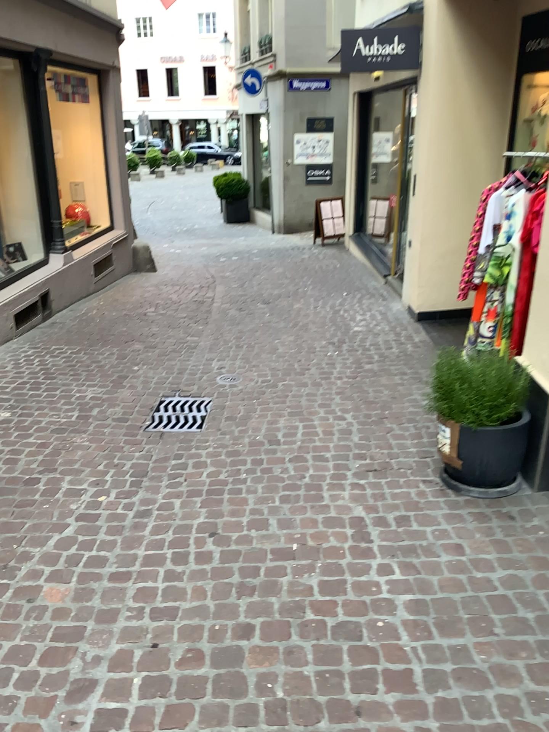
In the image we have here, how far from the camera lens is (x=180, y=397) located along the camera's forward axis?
173 inches

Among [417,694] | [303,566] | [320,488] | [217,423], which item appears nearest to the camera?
[417,694]

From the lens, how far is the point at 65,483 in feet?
10.4

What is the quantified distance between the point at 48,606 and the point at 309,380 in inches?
109

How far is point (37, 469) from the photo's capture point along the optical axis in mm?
3301

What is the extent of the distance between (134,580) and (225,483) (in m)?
0.87

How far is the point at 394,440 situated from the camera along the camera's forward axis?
3.62 m

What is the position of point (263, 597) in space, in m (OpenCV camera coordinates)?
(-0.04, 0.91, 2.30)

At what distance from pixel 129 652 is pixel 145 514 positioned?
2.90 ft

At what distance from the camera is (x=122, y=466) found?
338cm

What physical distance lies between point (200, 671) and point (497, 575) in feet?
3.94

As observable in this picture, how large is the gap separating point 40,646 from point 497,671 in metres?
1.52

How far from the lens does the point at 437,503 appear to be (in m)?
2.89

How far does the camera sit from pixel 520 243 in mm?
3271

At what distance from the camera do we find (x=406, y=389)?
440cm

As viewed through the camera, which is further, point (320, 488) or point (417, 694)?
point (320, 488)

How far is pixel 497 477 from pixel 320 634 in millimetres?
1269

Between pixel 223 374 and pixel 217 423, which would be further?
pixel 223 374

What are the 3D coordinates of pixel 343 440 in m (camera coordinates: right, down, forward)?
(0.42, 0.50, 3.66)

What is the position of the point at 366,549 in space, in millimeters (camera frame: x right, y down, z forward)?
(392, 809, 2572)

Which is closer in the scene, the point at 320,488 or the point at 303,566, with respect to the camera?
the point at 303,566

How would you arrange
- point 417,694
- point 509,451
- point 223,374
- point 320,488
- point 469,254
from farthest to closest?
point 223,374 → point 469,254 → point 320,488 → point 509,451 → point 417,694

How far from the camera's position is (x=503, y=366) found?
9.87ft
